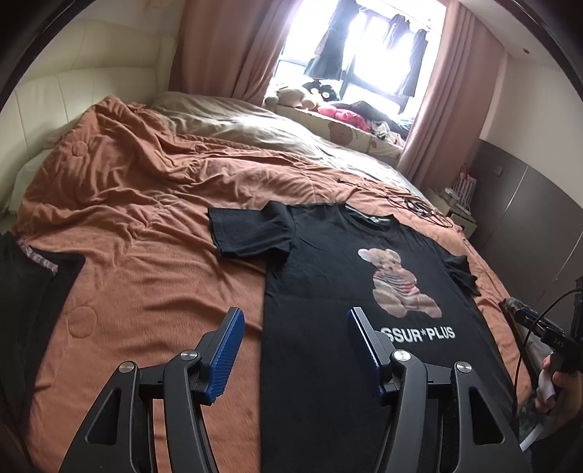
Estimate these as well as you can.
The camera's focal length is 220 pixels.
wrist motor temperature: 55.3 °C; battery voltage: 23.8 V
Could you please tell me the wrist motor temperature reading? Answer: The wrist motor temperature is 55.3 °C.
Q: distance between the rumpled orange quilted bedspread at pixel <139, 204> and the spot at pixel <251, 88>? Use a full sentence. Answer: From the rumpled orange quilted bedspread at pixel <139, 204> to the spot at pixel <251, 88> it is 116.5 cm.
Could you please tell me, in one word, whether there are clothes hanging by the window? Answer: Yes
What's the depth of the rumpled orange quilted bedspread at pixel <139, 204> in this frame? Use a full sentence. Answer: The scene depth at the rumpled orange quilted bedspread at pixel <139, 204> is 42.8 cm.
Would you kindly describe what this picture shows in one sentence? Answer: A dark T-shirt with a bear print is spread out on a rumpled bed, with black robot grippers in the foreground and a bright window with curtains behind.
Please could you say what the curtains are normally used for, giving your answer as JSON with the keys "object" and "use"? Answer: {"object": "curtains", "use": "covering a window to block light and give privacy"}
